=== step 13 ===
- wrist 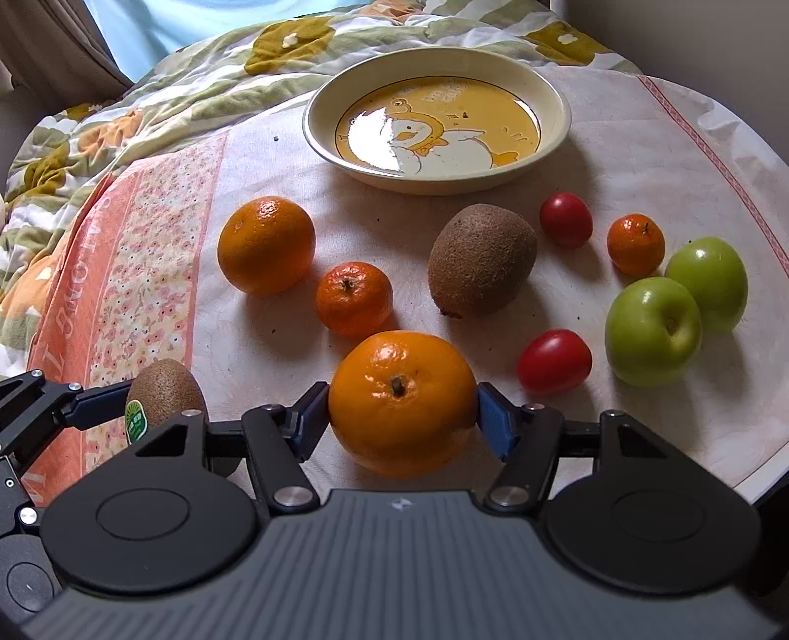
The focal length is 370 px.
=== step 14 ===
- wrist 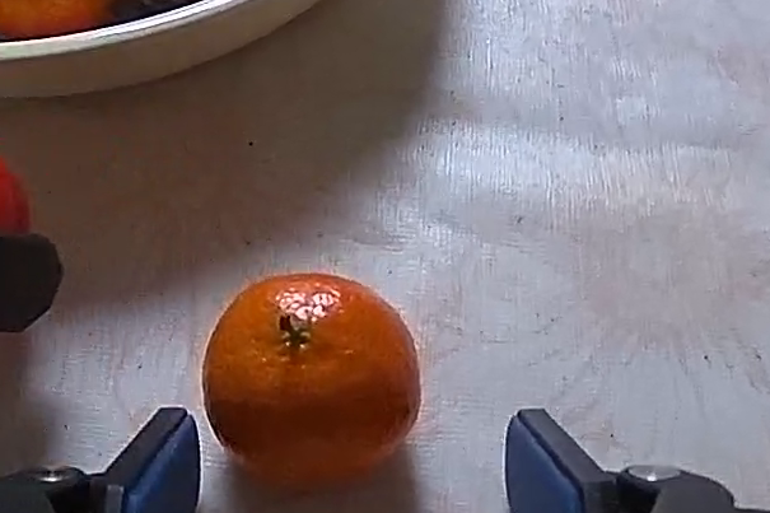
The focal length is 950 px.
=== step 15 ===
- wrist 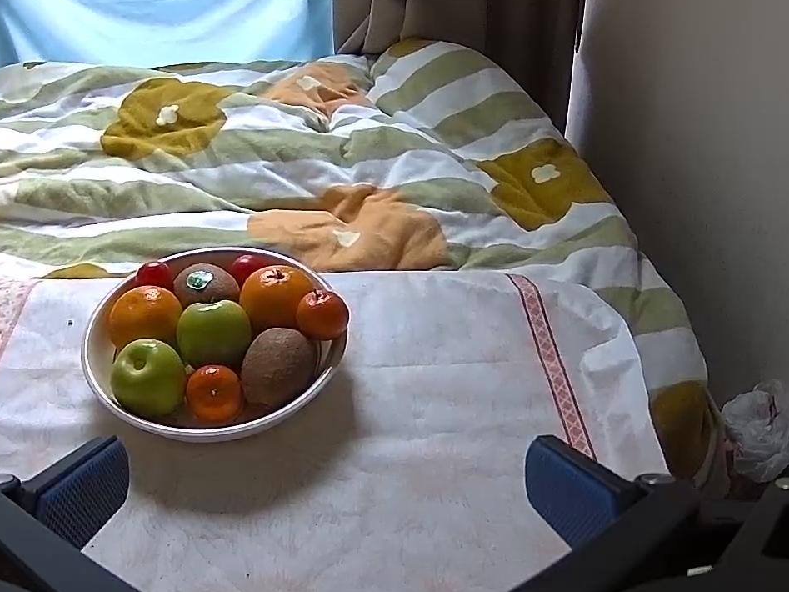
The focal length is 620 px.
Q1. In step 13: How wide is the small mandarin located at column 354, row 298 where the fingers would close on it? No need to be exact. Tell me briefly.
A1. About 0.04 m across.

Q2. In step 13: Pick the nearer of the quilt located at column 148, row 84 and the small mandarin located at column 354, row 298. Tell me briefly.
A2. The small mandarin is nearer the lens.

